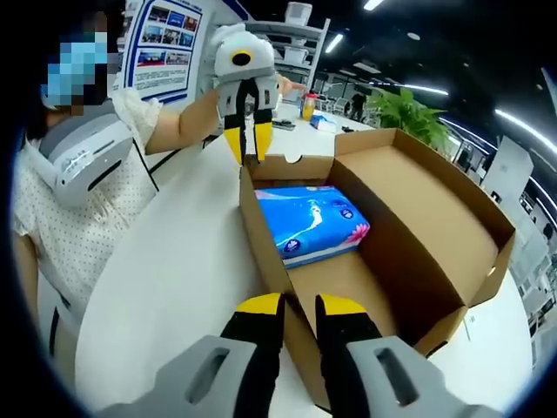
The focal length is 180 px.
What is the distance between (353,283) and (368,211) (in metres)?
0.10

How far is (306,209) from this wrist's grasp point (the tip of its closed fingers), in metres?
0.10

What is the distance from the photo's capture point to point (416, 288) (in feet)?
0.54

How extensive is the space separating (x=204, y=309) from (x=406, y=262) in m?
0.23

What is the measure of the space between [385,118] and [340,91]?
5258 millimetres

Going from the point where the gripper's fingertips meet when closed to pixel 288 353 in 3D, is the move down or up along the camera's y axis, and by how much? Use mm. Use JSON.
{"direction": "down", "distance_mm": 79}

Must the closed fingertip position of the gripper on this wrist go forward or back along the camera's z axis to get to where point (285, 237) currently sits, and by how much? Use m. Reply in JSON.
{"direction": "forward", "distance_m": 0.052}

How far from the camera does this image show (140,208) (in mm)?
237

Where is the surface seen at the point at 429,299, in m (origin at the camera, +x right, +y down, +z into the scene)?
(0.151, 0.096, 0.144)

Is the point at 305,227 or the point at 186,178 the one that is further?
the point at 186,178

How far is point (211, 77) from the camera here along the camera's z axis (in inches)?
73.88

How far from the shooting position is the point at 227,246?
0.22 m

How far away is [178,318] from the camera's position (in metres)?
0.13

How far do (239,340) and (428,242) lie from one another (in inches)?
7.87

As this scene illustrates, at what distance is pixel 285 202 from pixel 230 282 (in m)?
0.11

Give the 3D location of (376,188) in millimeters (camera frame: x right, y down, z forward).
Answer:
(112, -32, 227)

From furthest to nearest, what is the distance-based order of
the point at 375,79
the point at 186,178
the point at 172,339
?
the point at 375,79 > the point at 186,178 > the point at 172,339

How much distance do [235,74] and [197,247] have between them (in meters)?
0.23

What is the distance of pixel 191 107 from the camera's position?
0.32m

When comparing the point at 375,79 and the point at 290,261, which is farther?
the point at 375,79

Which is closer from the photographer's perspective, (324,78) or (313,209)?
(313,209)

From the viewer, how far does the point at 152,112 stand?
10.29 inches

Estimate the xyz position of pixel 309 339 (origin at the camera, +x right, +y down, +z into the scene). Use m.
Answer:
(0.009, 0.071, 0.084)

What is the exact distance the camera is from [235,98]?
195 millimetres

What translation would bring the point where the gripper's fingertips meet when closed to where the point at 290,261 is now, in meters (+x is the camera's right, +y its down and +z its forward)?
(-0.015, -0.001, 0.071)

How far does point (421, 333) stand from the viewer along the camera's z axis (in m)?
0.14

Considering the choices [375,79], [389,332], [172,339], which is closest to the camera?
[172,339]
